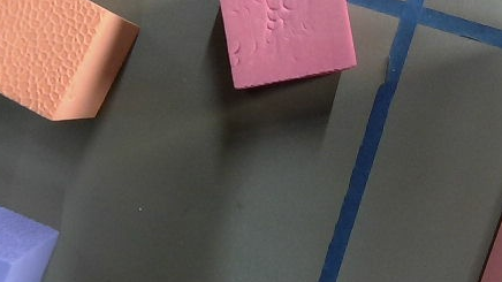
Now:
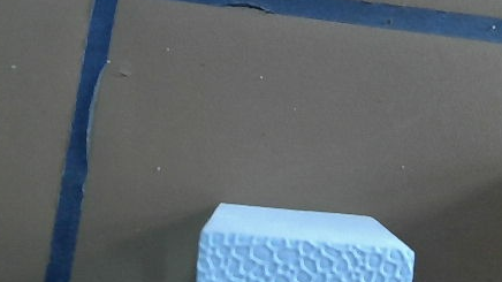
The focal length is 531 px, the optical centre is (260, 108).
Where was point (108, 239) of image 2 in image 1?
out of view
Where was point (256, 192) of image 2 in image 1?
out of view
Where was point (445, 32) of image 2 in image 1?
out of view
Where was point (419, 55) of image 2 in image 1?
out of view
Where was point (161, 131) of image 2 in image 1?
out of view
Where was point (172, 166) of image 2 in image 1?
out of view
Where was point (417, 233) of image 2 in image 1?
out of view
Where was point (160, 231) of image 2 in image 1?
out of view
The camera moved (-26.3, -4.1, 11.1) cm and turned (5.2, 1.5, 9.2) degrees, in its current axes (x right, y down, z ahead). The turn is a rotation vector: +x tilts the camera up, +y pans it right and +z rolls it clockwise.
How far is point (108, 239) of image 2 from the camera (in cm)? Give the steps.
Match in image 1: out of view, so can't triangulate
Estimated depth: about 19.9 cm
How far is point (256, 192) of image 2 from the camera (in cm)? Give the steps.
Match in image 1: out of view, so can't triangulate
Estimated depth: about 19.9 cm
